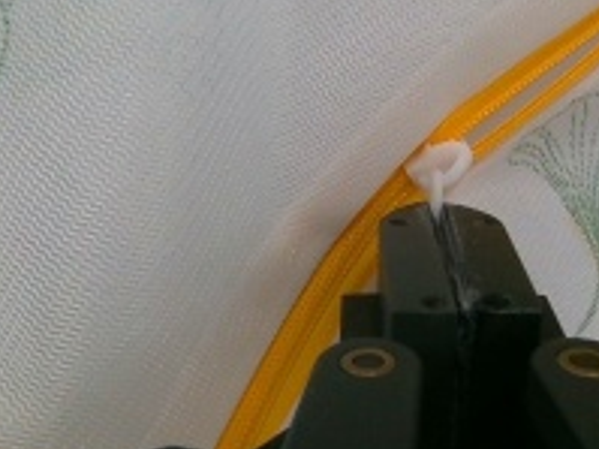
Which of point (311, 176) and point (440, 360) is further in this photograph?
point (311, 176)

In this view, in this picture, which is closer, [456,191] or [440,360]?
[440,360]

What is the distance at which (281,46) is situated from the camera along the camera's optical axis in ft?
0.440

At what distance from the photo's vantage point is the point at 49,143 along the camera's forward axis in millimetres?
120

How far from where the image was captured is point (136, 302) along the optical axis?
0.391 ft

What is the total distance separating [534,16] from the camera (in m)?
0.146

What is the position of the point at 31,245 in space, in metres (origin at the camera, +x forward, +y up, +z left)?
(0.115, -0.004, 0.045)

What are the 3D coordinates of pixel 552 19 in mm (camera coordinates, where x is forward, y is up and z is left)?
(148, 48, -59)

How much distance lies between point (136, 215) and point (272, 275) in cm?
2.7

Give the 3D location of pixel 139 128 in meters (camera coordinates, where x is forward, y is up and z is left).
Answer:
(0.123, 0.017, 0.029)

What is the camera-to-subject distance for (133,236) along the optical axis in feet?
0.393

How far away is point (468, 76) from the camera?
0.135 m

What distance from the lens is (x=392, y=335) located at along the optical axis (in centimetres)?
8.2

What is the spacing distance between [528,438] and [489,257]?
0.027 metres

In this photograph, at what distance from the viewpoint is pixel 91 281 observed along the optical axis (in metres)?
0.116

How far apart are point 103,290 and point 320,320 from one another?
3.8 cm

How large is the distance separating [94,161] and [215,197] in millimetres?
22

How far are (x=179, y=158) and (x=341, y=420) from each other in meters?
0.073

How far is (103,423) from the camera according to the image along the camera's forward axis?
0.115 metres

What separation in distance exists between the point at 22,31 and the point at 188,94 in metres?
0.030

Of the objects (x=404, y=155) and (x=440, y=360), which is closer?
(x=440, y=360)
